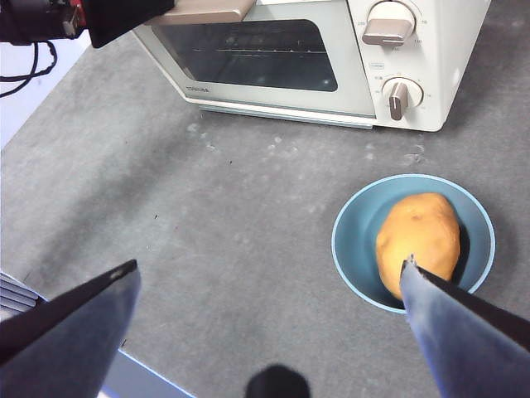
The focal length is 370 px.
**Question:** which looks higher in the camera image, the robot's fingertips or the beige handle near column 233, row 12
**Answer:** In the camera image, the beige handle near column 233, row 12 appears higher than the robot's fingertips.

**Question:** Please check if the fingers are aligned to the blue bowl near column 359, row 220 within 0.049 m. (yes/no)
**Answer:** No.

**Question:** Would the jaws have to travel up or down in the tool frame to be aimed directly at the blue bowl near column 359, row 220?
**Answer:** In the gripper's own frame, pointing straight at the blue bowl near column 359, row 220 requires the gripper to move down.

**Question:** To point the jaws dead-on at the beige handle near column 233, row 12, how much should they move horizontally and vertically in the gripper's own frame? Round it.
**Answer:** It's 3 cm left and 10 cm up in the gripper's frame.

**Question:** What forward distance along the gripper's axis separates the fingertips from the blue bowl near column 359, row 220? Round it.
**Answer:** Approximately 20 cm.

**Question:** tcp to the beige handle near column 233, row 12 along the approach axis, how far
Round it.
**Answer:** The beige handle near column 233, row 12: 23 cm.

